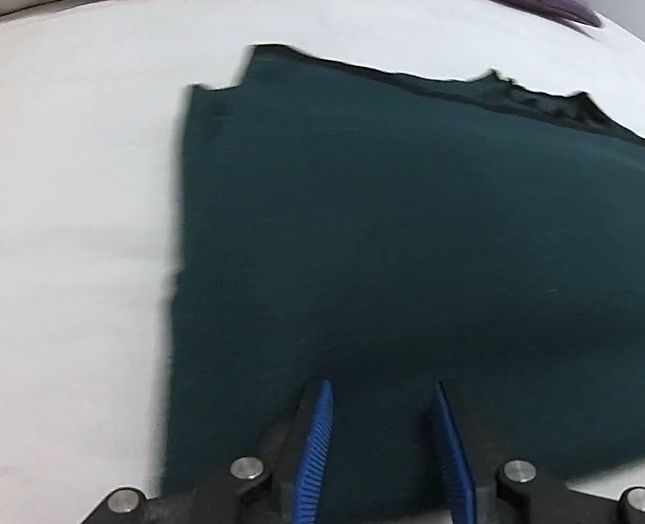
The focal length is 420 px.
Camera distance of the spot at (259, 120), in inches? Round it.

8

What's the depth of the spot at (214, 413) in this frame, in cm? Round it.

11

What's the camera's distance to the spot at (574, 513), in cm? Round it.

5

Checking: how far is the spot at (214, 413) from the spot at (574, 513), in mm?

96

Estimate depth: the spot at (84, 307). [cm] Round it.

14

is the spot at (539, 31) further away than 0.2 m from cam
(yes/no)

Yes

